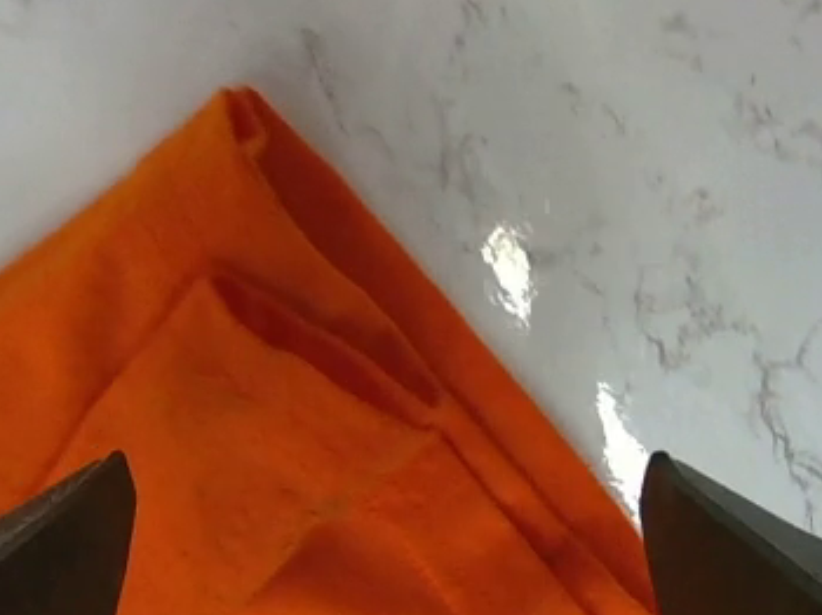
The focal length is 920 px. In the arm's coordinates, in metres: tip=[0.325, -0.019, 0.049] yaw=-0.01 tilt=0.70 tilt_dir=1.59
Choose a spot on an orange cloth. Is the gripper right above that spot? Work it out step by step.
Orange cloth: at (386, 599)
Where the gripper would land: (389, 427)
Error right in the picture ≈ -0.001 m
Error up in the picture ≈ -0.037 m
Picture right, in the arm's axes = (cos(yaw), sin(yaw)) = (cos(-0.01), sin(-0.01)) = (1.000, -0.010)
Picture up, in the arm's axes = (-sin(yaw), cos(yaw)) = (0.010, 1.000)
Move = error right * picture right + error up * picture up = -0.001 * (1.000, -0.010) + (-0.037) * (0.010, 1.000) = (-0.001, -0.037) m
Goal = tip + move = (0.325, -0.019) + (-0.001, -0.037) = (0.324, -0.056) m
Distance to move = sqrt((-0.001)^2 + (-0.037)^2) = 0.037 m
Lined up (within 0.02 m)? 0.037 >= 0.02, so no
